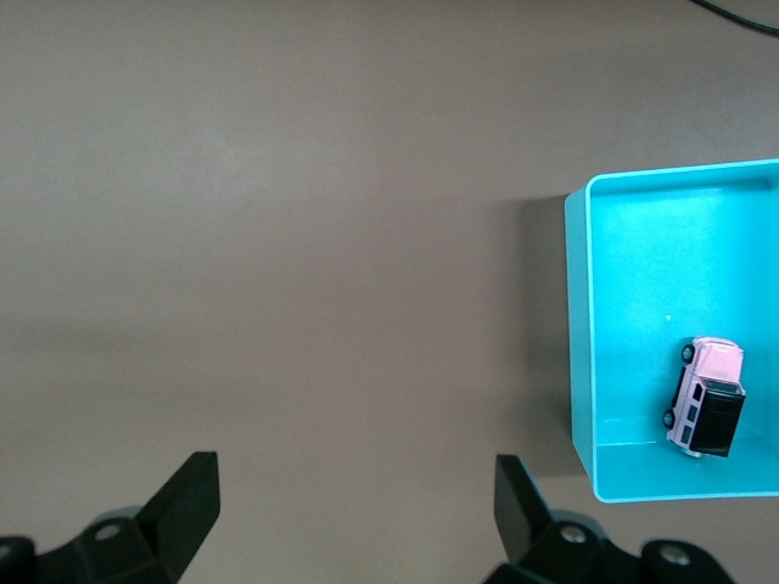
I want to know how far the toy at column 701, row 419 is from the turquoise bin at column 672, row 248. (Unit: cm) 18.6
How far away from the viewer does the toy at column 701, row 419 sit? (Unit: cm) 49.5
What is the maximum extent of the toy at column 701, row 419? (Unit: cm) 12.9
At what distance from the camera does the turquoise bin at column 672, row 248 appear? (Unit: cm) 52.2
